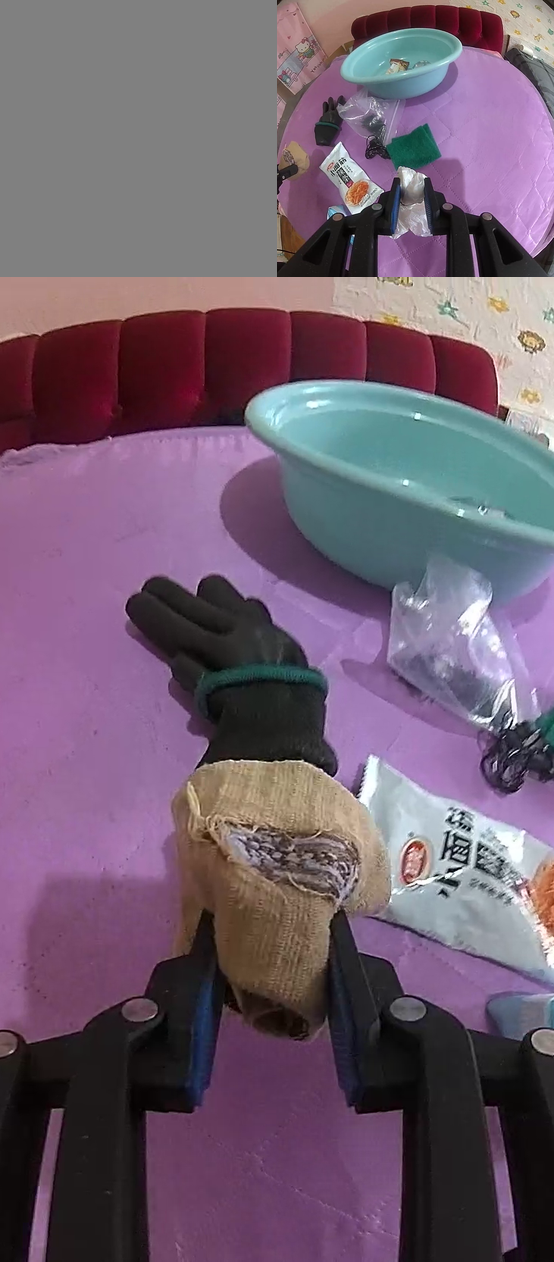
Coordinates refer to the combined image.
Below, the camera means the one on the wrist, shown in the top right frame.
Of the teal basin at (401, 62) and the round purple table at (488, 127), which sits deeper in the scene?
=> the teal basin
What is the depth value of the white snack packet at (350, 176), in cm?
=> 19.9 cm, roughly.
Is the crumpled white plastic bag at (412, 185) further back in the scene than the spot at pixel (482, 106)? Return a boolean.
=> False
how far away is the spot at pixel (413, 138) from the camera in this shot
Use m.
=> 0.214 m.
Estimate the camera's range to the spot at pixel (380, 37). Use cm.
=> Maybe 29.2 cm.
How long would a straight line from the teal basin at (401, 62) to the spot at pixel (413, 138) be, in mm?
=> roughly 230 mm
